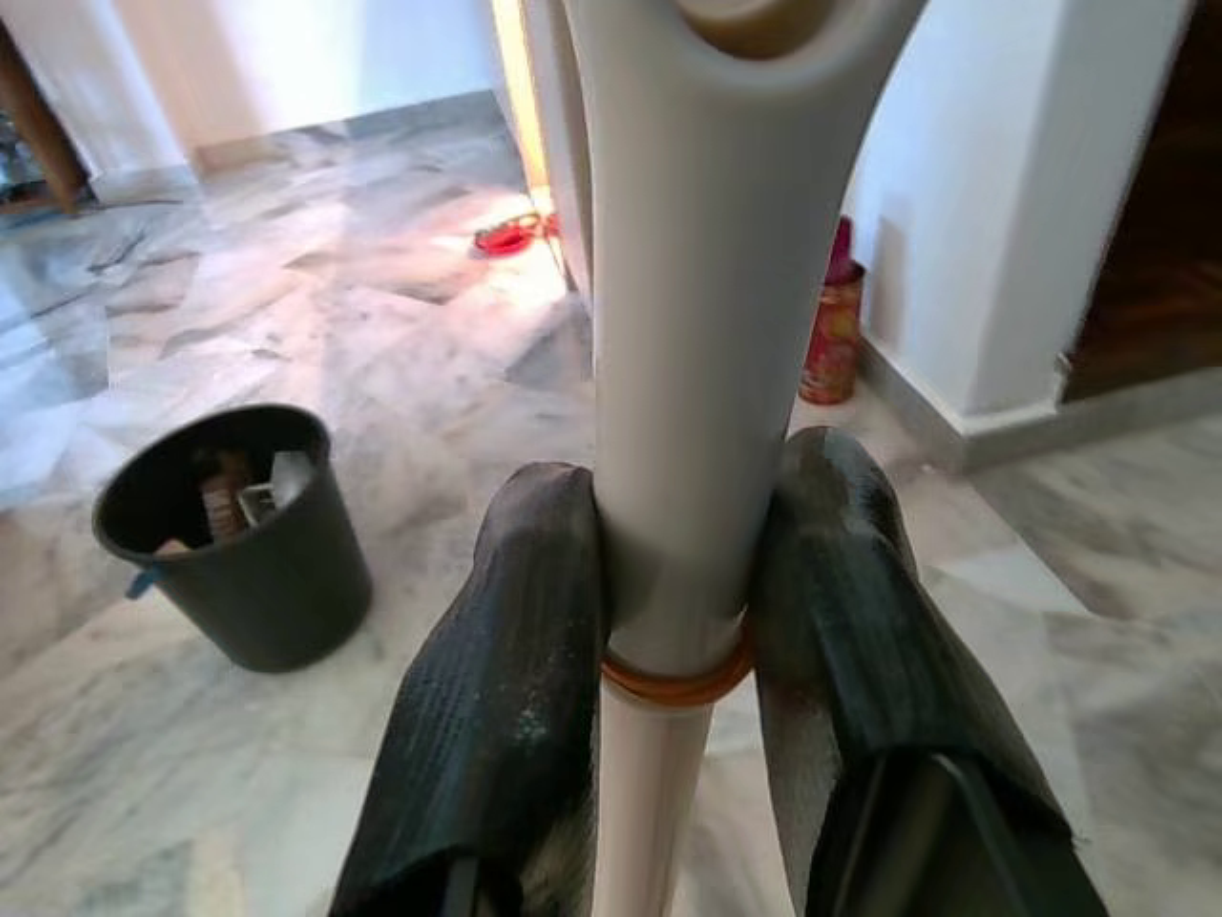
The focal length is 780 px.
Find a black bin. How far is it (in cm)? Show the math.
Position in the image: (277, 593)
Edge pixels: (163, 440), (361, 616)
Span in pixels = sqrt((361 - 163)^2 + (616 - 440)^2) = 265 px
Physical span: about 32.9 cm
Distance = focal length * physical span / span in pixels = 780 * 32.9 / 265 = 96.8 cm
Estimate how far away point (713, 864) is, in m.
0.779
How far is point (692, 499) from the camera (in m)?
0.079
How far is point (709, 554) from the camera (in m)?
0.085
